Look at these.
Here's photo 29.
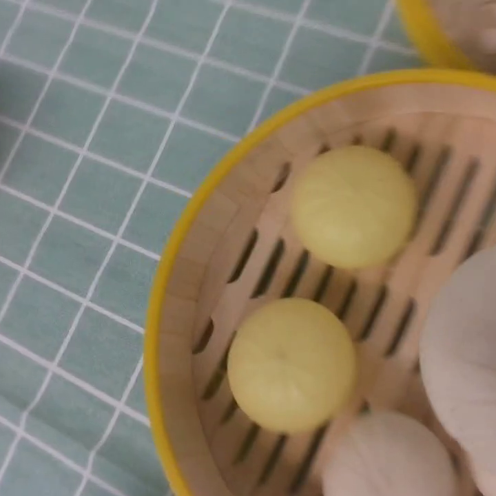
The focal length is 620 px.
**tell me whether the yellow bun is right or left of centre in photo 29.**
right

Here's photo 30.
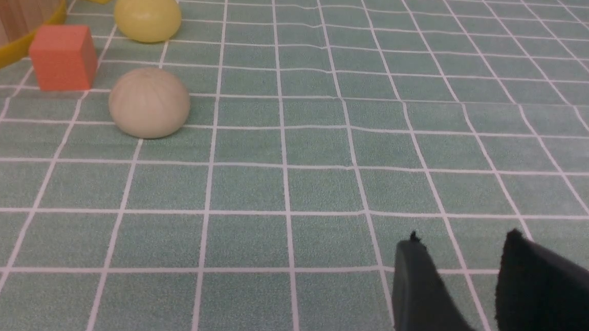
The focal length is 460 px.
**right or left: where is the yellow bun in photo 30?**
left

